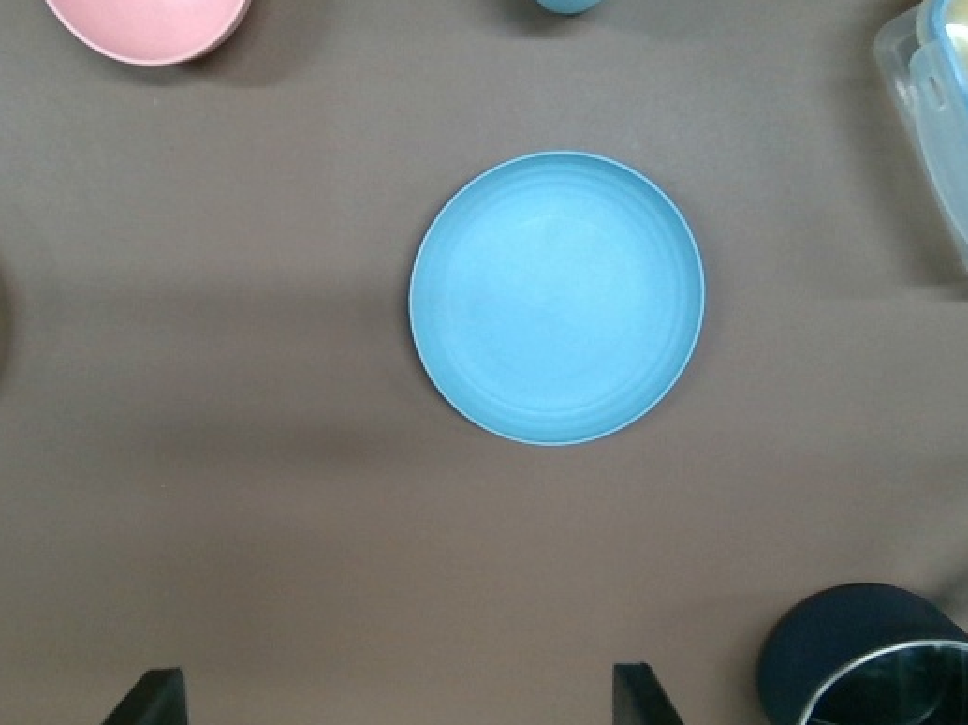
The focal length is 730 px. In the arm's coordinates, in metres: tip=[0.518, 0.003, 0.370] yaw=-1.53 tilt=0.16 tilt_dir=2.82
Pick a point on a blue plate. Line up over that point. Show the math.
Blue plate: at (555, 296)
Where the gripper would land: (458, 358)
Offset right in the image ≈ 0.068 m
Offset up in the image ≈ 0.043 m
Image right, in the arm's axes = (cos(yaw), sin(yaw)) = (cos(-1.53), sin(-1.53)) = (0.041, -0.999)
Image up, in the arm's axes = (-sin(yaw), cos(yaw)) = (0.999, 0.041)
Move = offset right · image right + offset up · image up = 0.068 · (0.041, -0.999) + 0.043 · (0.999, 0.041) = (0.046, -0.066) m
Goal = tip + move = (0.518, 0.003) + (0.046, -0.066) = (0.564, -0.063) m
Distance to move = √(0.046² + (-0.066)²) = 0.080 m
Already lined up (within 0.02 m)? 0.080 ≥ 0.02, so no
